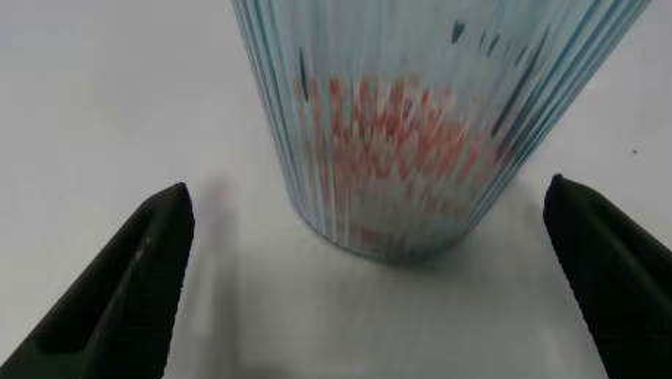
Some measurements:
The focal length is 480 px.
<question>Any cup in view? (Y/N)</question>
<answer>Y</answer>
